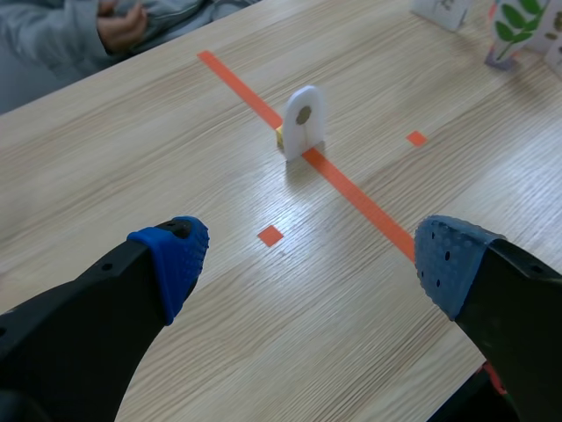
Input: Compare the depth of the spot at (77, 342) and the spot at (316, 201). Which is farther?
Output: spot at (316, 201)
Input: Between the spot at (524, 47) and the spot at (306, 136), what's closest to the camera?
Output: spot at (306, 136)
Input: Depth of the spot at (522, 61) from the viewer? [cm]
Output: 48.3
Input: Where along the depth axis is the spot at (356, 192), counting from the camera? [cm]
Output: 38.1
Input: From the camera, how far is the spot at (410, 336)? [cm]
Output: 29.9
Input: Taking depth into account, what's the distance between the spot at (524, 47) and the spot at (77, 342)? [cm]
Output: 64.6
Input: What is the direct line distance between the spot at (306, 136) and the spot at (356, 192)? [cm]
Output: 8.6
